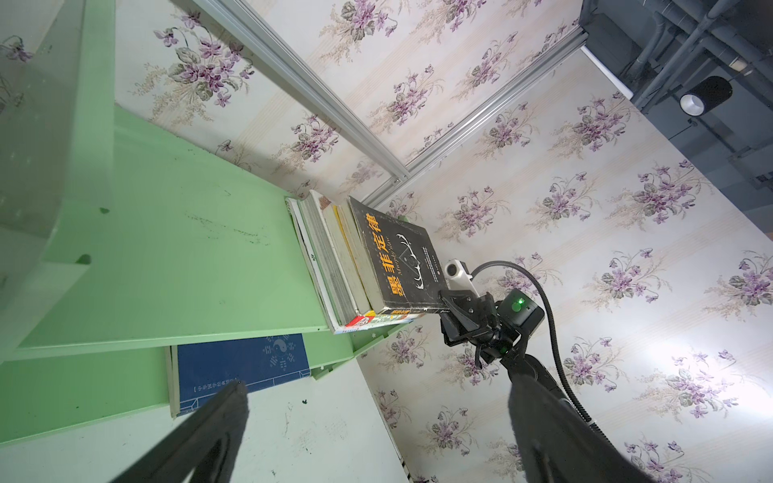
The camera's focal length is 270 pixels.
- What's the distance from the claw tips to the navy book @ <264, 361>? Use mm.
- around 333 millimeters
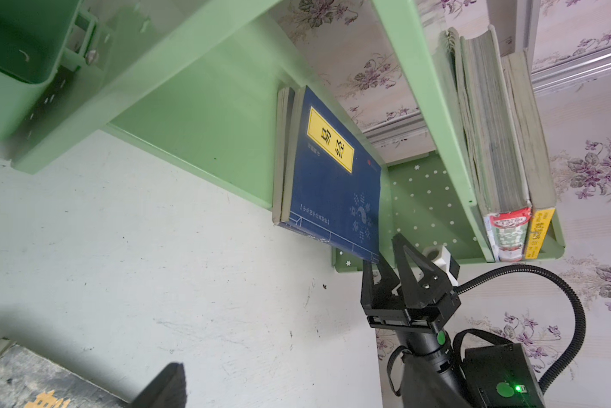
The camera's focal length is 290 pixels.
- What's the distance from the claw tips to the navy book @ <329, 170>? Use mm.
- around 232 millimeters
